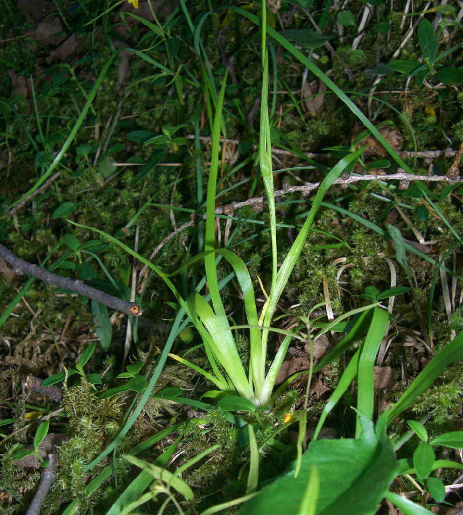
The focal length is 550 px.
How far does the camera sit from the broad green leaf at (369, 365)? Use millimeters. 315 millimeters
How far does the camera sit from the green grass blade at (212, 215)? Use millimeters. 338 millimeters
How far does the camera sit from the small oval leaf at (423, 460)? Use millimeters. 286 millimeters
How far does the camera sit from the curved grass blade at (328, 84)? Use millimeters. 360 millimeters
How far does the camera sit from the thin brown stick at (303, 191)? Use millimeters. 386 millimeters
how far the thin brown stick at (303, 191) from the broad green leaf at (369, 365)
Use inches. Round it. 5 inches
